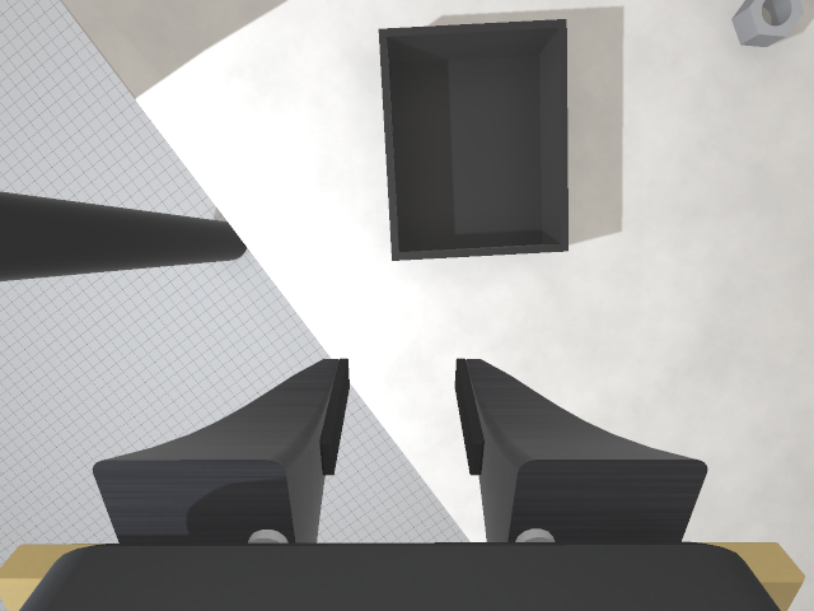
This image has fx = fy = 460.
Measured left/right from the fingertips, the bin near <476, 139> sits 6.3 cm right.
Along the tool axis, the nut near <756, 27> sits beyond the tool tip by 33.0 cm.
Judging by the wrist camera, the tool tip reaches alignment with the bin near <476, 139> by moving up.
From the fingertips, the distance to point <653, 92> comes to 40.2 cm.
